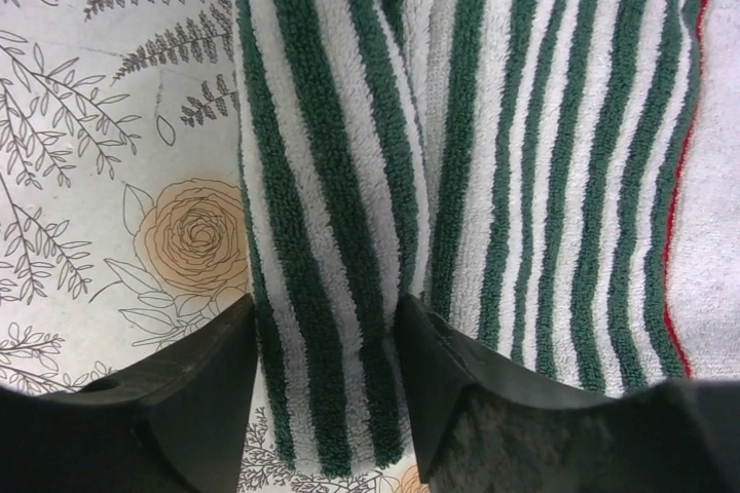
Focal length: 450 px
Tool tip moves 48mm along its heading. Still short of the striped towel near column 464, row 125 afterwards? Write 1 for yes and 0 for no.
0
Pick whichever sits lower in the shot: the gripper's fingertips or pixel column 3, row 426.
In the shot, pixel column 3, row 426 appears lower than the gripper's fingertips.
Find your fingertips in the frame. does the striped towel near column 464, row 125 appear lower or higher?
In the frame, the striped towel near column 464, row 125 appears higher than the fingertips.
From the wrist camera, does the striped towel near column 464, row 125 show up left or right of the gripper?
Aligning the TCP with the striped towel near column 464, row 125 requires a shift to the right.
